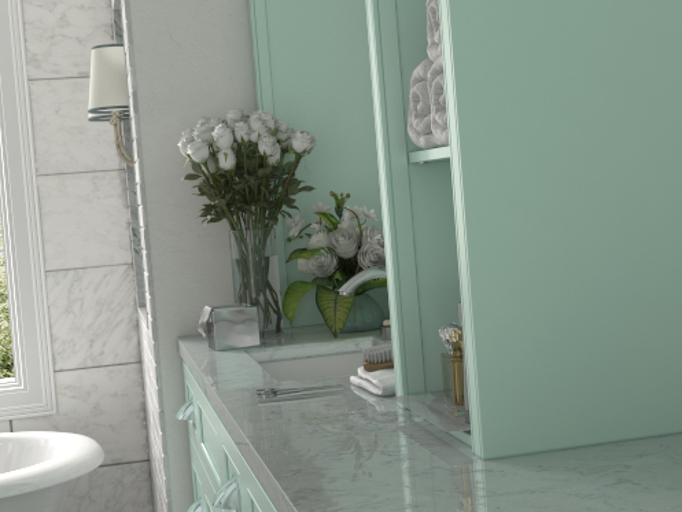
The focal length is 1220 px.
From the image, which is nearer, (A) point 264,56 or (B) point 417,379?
(B) point 417,379

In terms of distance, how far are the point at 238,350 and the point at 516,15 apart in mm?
1676

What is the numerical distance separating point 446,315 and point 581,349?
0.46m

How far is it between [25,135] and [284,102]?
1.49 metres

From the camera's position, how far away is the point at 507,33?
1.70 m

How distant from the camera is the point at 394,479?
166 cm

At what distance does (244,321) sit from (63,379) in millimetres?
1740

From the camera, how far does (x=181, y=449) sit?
3635mm

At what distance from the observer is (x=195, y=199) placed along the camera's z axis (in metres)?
3.61

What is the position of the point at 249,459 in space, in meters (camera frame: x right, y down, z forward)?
(-0.15, 0.33, 2.02)

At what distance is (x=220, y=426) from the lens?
2.55m

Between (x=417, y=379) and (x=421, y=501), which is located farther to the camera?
(x=417, y=379)

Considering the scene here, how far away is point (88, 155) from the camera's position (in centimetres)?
473

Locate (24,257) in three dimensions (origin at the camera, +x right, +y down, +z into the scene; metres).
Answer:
(-1.20, 0.00, 4.70)

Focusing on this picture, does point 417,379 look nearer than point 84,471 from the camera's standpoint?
Yes

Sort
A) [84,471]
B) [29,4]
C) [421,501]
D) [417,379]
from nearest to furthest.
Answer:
[421,501]
[417,379]
[84,471]
[29,4]

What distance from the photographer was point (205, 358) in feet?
10.1

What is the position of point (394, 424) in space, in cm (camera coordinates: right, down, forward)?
(9, 28, 203)

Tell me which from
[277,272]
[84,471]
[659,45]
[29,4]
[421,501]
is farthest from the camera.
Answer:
[29,4]

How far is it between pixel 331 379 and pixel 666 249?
0.99 meters

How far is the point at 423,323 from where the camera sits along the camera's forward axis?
2.16 m

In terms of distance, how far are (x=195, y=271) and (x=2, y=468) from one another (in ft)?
4.22

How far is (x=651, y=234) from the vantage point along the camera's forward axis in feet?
5.77
